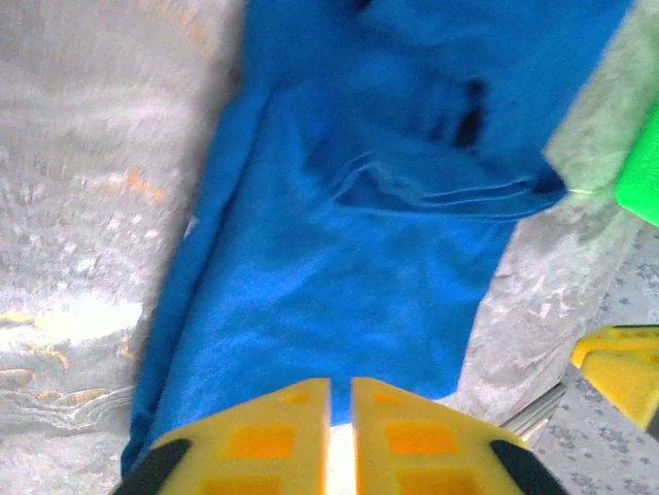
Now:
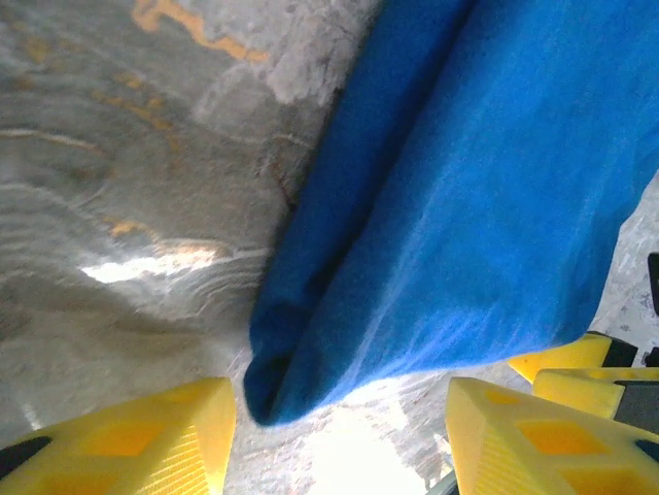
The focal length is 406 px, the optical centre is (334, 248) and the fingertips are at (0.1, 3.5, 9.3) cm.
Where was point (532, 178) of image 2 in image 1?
[324, 315]
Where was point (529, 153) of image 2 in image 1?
[309, 306]
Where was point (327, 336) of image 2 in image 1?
[156, 433]
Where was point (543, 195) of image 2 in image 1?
[341, 319]
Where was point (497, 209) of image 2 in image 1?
[294, 339]
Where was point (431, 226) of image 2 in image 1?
[218, 370]
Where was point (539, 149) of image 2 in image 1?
[316, 302]
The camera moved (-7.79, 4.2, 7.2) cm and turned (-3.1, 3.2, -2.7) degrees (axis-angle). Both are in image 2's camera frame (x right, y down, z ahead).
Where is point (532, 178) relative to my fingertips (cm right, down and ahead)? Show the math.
Match in image 1: (324, 315)
Lens distortion: small
Corrected for the turn = (324, 315) rotated by (3.1, -3.2, 2.7) degrees = (299, 292)
Disparity in x = 299 - 532 = -233 px
Pixels from centre = 299 - 334 = -35 px
Depth = (focal length · move right - pixels from centre · move ahead) / disparity = (406 · (-7.79) - (-35) · 7.2) / (-233) = (-3162.74 - (-252)) / (-233) = -2910.74 / (-233) = 12.5 cm
Right of the camera = (x - centre x) · depth / focal length = (532 - 334) · 12.5 / 406 = 6.1 cm
Down from the camera = (y - centre y) · depth / focal length = (178 - 248) · 12.5 / 406 = -2.2 cm
From the fingertips = (right, down, depth) - fingertips = (6.1, -2.2, 12.5) - (0.1, 3.5, 9.3) = (6.0, -5.7, 3.2) cm
Between the fingers? no
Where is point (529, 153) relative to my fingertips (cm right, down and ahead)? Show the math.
Match in image 1: (309, 306)
Lens distortion: small
Corrected for the turn = (309, 306) rotated by (3.1, -3.2, 2.7) degrees = (284, 282)
Disparity in x = 284 - 529 = -245 px
Pixels from centre = 284 - 334 = -50 px
Depth = (focal length · move right - pixels from centre · move ahead) / disparity = (406 · (-7.79) - (-50) · 7.2) / (-245) = (-3162.74 - (-360)) / (-245) = -2802.74 / (-245) = 11.4 cm
Right of the camera = (x - centre x) · depth / focal length = (529 - 334) · 11.4 / 406 = 5.5 cm
Down from the camera = (y - centre y) · depth / focal length = (153 - 248) · 11.4 / 406 = -2.7 cm
From the fingertips = (right, down, depth) - fingertips = (5.5, -2.7, 11.4) - (0.1, 3.5, 9.3) = (5.4, -6.2, 2.1) cm
Between the fingers? no
